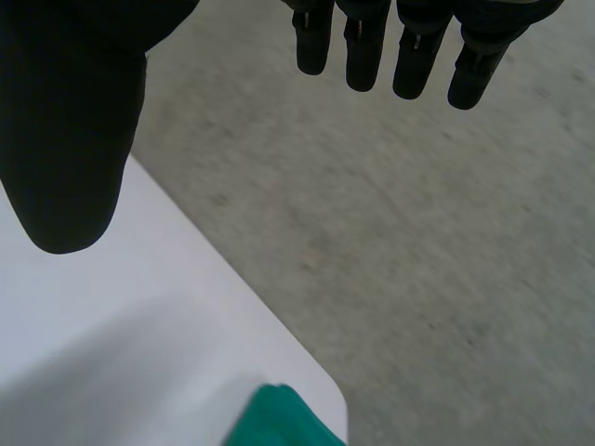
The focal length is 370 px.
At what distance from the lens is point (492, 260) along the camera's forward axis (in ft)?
2.08

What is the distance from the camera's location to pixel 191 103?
0.67 m

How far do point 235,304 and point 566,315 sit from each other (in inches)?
22.46

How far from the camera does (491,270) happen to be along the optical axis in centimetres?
63.7

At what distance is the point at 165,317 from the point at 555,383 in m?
0.68

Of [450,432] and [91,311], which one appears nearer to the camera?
[91,311]

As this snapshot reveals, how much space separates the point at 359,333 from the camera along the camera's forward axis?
68.5 centimetres

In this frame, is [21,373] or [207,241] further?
[207,241]

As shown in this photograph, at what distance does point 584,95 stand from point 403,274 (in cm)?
40.8

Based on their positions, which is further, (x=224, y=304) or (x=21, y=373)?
(x=224, y=304)

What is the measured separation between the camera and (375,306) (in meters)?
0.67

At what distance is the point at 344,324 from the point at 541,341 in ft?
1.14

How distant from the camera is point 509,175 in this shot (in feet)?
2.01

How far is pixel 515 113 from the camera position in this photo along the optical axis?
1.963 feet

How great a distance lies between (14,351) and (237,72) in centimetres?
53.3

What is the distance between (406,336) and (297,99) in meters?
0.47

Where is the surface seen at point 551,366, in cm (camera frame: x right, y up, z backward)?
(45.8, -26.1, -64.5)

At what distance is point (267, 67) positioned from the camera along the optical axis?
0.64 metres

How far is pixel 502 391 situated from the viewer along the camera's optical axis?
26.11 inches

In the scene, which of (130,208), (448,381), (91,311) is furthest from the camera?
(448,381)

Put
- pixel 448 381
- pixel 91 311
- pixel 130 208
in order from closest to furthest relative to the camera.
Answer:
pixel 91 311
pixel 130 208
pixel 448 381

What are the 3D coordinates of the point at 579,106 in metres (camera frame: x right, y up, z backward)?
(0.460, 0.183, -0.584)

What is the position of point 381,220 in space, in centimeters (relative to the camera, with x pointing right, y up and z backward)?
(15.5, -0.1, -65.1)
